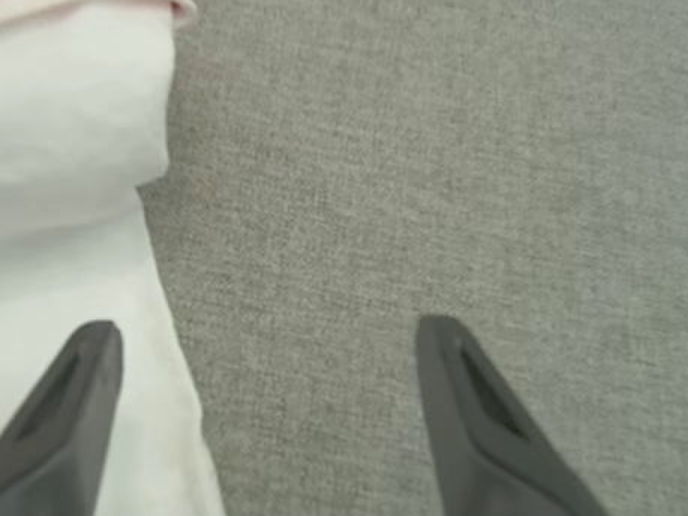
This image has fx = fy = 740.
Camera-to-spot at pixel (x=258, y=54) range? No need to be exact.
~7 in
Camera-to-spot at pixel (x=567, y=420) range? No need to be exact.
~6 in
Camera-to-spot at pixel (x=117, y=17) range? No need to be exact.
~4 in
Camera-to-spot at pixel (x=583, y=71) range? No need to be exact.
~7 in
Camera-to-spot at pixel (x=364, y=122) range? No need to be exact.
~6 in
